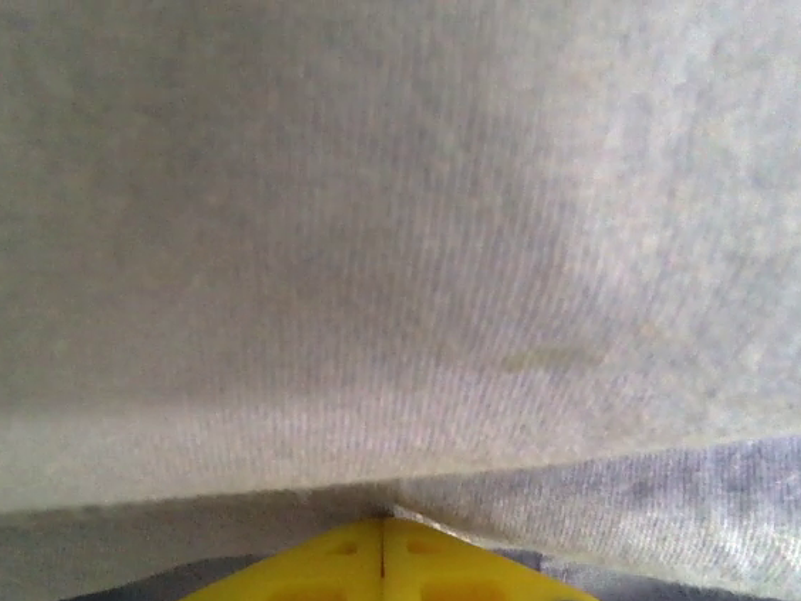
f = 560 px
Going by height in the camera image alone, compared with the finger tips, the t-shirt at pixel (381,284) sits higher.
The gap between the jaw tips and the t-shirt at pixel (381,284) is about 52 millimetres.
